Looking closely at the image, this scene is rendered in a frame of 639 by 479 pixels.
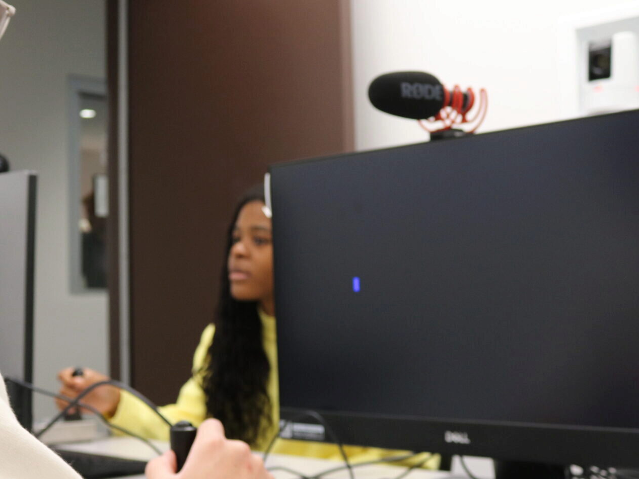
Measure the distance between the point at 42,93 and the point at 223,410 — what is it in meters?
3.16

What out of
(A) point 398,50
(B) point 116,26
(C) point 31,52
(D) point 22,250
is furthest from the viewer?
(C) point 31,52

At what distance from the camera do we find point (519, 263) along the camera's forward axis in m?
1.11

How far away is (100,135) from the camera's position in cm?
498

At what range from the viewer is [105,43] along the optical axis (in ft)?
12.9

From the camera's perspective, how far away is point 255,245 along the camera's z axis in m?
2.44

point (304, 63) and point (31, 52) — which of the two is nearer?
point (304, 63)

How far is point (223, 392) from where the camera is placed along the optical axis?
2.24m

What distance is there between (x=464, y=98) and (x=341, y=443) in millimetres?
490

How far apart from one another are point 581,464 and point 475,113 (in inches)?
69.8

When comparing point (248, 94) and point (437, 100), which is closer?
point (437, 100)

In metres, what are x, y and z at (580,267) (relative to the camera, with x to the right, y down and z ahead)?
(0.29, 0.03, 1.06)

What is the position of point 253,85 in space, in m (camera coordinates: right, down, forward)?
(-0.22, -0.51, 3.15)

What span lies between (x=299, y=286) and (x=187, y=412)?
3.30ft

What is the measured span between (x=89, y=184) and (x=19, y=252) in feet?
12.2

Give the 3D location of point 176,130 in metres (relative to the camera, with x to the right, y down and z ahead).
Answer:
(-0.52, -0.40, 3.40)

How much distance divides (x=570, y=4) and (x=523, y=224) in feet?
5.59

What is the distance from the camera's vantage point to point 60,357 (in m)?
4.73

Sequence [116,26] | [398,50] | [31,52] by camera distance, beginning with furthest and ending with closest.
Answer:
[31,52] → [116,26] → [398,50]

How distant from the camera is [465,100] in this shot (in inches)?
50.7

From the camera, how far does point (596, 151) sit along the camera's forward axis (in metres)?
1.06

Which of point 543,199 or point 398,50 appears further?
point 398,50

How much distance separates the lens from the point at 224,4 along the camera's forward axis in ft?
10.6
